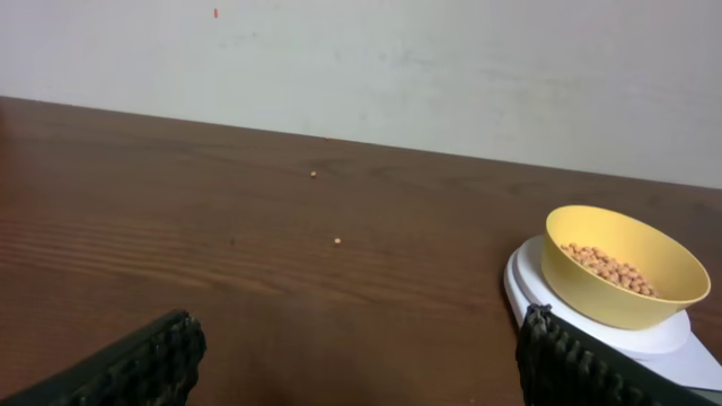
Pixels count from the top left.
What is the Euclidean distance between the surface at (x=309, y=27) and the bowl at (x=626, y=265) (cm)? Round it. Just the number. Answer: 49
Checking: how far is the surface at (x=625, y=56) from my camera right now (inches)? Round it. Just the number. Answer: 22
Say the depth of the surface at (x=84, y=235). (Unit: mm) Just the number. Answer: 340
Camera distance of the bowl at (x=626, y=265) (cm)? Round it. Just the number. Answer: 33
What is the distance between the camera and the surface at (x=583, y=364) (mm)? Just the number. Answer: 72
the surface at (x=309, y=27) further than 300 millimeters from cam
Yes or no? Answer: Yes.
